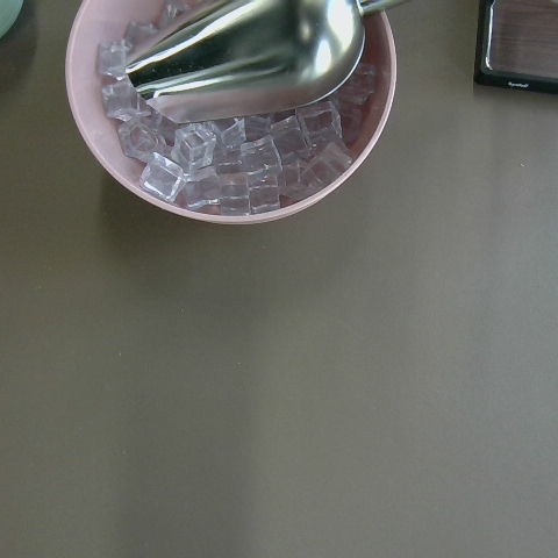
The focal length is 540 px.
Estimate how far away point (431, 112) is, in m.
0.430
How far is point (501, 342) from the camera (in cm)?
40.5
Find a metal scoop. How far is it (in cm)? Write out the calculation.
Location: (245, 52)
Edge pixels: (127, 71), (363, 41)
Size in pixels = √((363 − 127)² + (71 − 41)²) = 238 px
Real size ≈ 15.0 cm
Depth = focal length × real size / size in pixels = 540 × 15.0 / 238 = 34.0 cm
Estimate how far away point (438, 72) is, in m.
0.436
